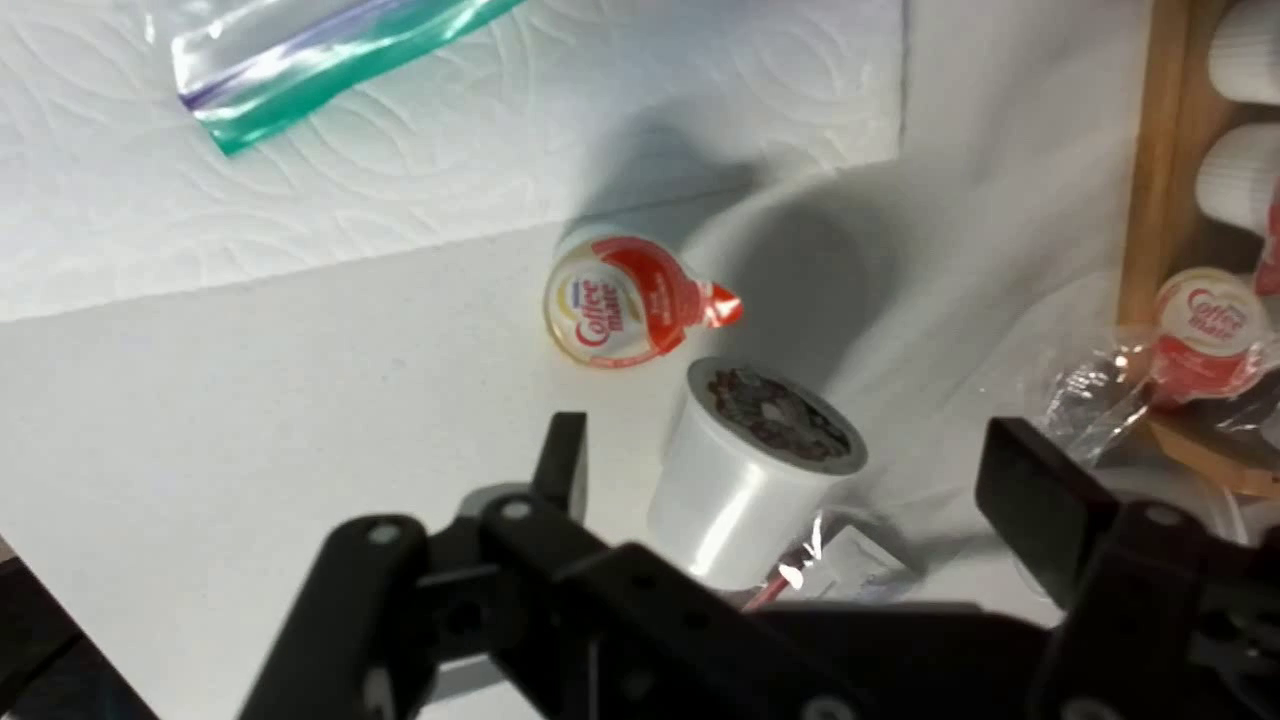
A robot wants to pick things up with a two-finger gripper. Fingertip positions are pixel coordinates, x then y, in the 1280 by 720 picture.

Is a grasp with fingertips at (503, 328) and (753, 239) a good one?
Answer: Yes

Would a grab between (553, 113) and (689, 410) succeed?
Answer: No

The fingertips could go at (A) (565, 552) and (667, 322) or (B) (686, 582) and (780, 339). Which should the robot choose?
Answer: B

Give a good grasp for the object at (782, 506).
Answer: [[609, 538], [881, 390]]

